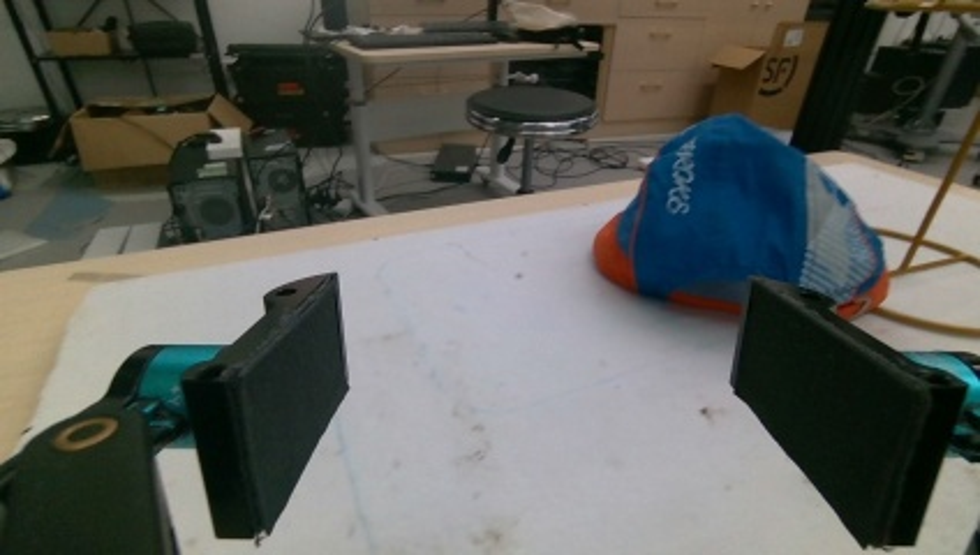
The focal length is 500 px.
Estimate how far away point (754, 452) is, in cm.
23.3
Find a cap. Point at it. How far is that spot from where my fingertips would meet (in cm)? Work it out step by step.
Where the fingertips would meet: pixel (532, 310), depth ≈ 11.4 cm
Cap: pixel (740, 218), depth ≈ 28.7 cm
Forward = object depth - fingertip depth = 28.7 - 11.4 = 17.3 cm
Right of the fingertips ≈ 13.4 cm
Down from the fingertips ≈ -4.1 cm
Total distance = √(forward² + right² + down²) = √(17.3² + 13.4² + (-4.1)²) = 22.3 cm
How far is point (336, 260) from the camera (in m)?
0.372
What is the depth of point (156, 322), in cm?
30.3
